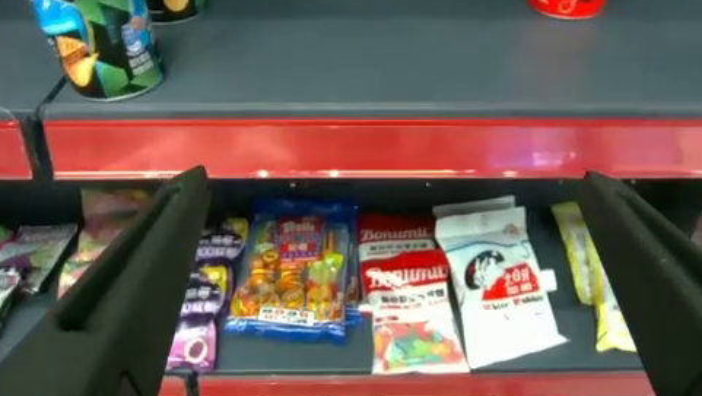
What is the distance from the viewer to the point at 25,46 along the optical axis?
396mm

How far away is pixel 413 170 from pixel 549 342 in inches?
16.81

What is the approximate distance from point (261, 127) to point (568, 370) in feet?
1.726

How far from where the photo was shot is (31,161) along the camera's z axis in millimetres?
345

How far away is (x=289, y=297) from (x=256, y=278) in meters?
0.058

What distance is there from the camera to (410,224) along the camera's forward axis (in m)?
0.748

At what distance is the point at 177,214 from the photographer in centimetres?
10.7

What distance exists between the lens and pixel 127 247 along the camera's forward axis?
9.6 centimetres

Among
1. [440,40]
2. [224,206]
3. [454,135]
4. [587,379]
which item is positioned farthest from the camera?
[224,206]

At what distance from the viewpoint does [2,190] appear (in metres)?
0.790

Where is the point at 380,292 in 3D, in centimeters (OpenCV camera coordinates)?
(4.0, 13.0, 65.1)

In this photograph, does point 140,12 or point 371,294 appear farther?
point 371,294

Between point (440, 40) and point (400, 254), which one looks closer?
point (440, 40)

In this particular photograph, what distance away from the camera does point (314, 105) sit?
0.326 m

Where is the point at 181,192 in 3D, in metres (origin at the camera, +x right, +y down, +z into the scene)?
(-0.040, -0.001, 0.113)

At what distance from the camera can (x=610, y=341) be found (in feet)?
2.043

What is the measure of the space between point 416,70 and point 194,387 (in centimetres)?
49.7

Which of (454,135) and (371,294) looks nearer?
(454,135)

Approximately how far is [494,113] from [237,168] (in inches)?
7.05

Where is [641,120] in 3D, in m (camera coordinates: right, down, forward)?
(0.196, -0.052, 0.319)

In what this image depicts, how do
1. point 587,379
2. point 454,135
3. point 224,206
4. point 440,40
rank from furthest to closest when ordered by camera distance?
point 224,206, point 587,379, point 440,40, point 454,135

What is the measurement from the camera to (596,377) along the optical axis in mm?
617

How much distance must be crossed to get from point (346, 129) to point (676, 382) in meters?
0.257
